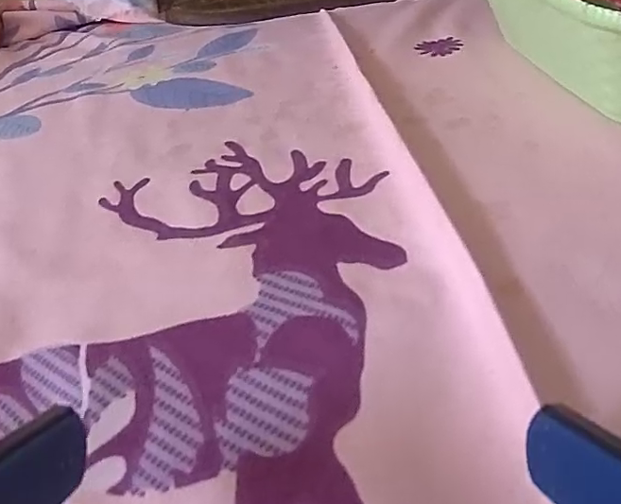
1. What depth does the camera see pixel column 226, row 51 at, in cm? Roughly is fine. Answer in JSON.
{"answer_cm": 39}
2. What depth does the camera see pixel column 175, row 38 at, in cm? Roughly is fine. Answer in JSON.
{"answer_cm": 44}
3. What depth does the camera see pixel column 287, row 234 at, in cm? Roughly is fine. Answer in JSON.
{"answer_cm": 24}
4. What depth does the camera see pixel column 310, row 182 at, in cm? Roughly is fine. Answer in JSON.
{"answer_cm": 27}
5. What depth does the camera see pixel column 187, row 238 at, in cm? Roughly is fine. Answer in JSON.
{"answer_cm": 25}
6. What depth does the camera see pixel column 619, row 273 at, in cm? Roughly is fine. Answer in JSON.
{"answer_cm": 21}
